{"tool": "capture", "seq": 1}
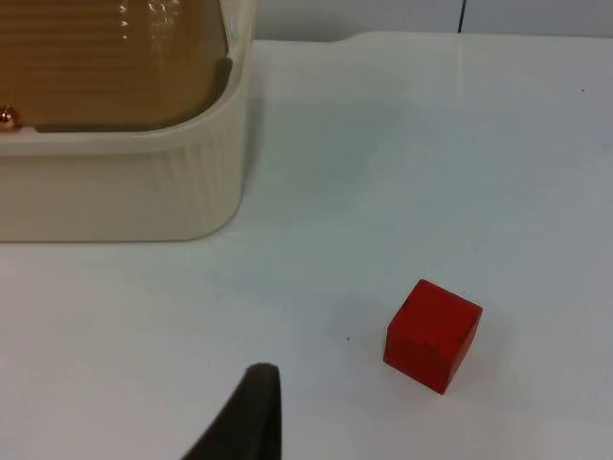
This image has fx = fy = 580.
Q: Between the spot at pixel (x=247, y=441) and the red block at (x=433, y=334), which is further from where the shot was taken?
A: the red block at (x=433, y=334)
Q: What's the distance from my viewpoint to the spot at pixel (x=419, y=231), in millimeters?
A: 529 millimetres
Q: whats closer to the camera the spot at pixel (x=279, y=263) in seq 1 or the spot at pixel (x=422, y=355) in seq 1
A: the spot at pixel (x=422, y=355) in seq 1
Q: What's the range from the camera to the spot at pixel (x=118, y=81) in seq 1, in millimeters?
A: 401 millimetres
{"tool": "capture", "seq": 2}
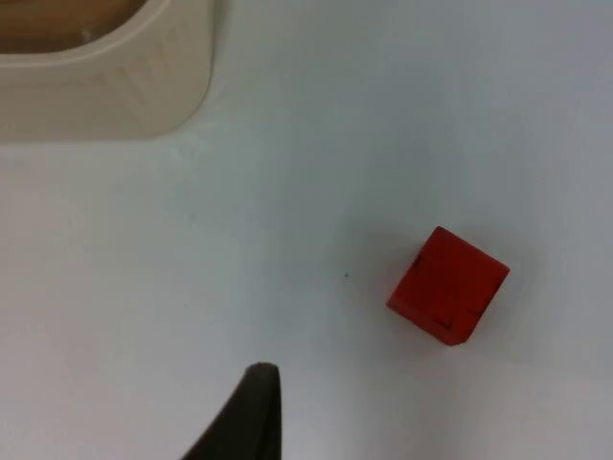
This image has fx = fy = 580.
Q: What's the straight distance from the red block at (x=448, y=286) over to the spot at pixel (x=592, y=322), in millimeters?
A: 116 millimetres
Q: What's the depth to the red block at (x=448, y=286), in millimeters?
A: 336 millimetres
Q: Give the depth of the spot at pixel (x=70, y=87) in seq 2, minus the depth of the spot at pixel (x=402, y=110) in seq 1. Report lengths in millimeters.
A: -310 millimetres
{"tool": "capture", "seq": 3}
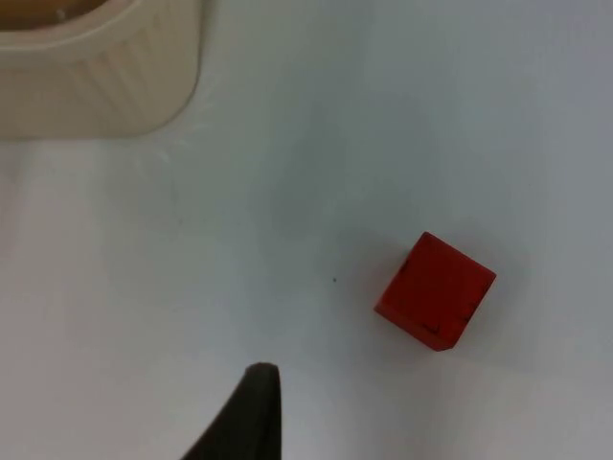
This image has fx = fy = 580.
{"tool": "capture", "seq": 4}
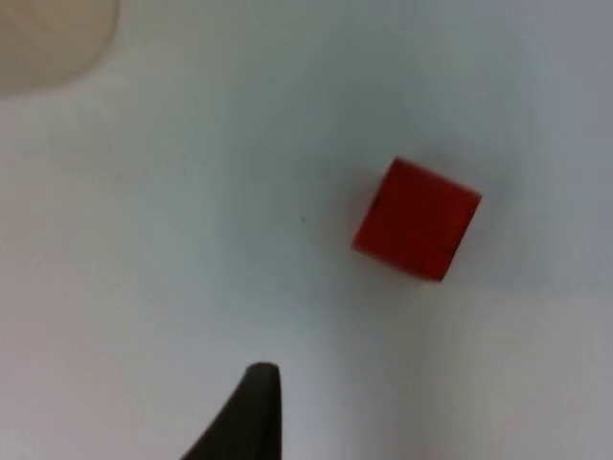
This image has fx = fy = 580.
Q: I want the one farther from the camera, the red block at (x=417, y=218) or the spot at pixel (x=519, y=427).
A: the spot at pixel (x=519, y=427)
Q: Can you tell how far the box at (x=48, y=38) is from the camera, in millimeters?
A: 316 millimetres
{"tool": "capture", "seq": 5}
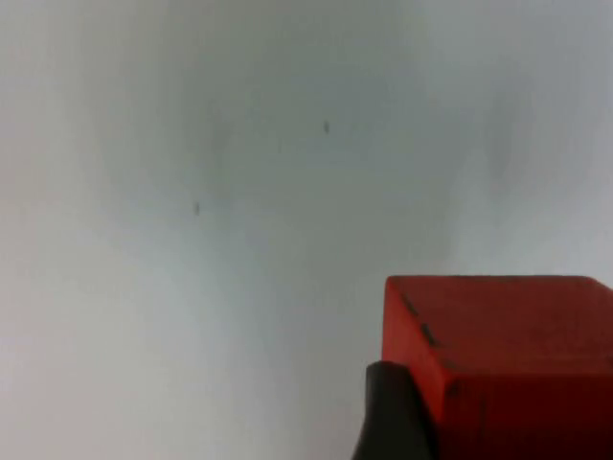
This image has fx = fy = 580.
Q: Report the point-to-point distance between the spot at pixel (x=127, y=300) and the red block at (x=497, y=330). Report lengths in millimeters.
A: 151 millimetres
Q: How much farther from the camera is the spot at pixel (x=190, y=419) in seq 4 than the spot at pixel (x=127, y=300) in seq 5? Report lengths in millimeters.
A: 118 millimetres
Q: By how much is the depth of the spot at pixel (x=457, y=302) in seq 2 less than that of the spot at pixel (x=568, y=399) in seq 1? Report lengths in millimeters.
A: 87 millimetres
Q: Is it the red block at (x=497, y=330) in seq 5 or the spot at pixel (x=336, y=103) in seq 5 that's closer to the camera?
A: the red block at (x=497, y=330) in seq 5
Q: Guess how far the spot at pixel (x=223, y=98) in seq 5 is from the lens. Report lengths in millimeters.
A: 208 millimetres
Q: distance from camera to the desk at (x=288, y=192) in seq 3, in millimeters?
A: 411 millimetres
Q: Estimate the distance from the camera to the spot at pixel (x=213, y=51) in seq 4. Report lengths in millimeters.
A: 356 millimetres
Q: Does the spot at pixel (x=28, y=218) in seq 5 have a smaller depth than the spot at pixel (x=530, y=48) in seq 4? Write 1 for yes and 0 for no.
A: 1
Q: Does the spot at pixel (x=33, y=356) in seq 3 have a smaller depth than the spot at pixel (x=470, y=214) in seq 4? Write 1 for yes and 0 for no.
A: 0
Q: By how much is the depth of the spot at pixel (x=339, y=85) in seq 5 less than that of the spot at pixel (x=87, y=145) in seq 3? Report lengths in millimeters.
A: 213 millimetres
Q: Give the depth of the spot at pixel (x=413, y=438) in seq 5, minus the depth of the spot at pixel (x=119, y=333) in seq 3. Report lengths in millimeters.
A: -303 millimetres
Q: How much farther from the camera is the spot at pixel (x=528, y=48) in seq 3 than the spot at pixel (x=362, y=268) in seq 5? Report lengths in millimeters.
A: 199 millimetres
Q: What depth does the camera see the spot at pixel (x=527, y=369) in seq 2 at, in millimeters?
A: 377 millimetres
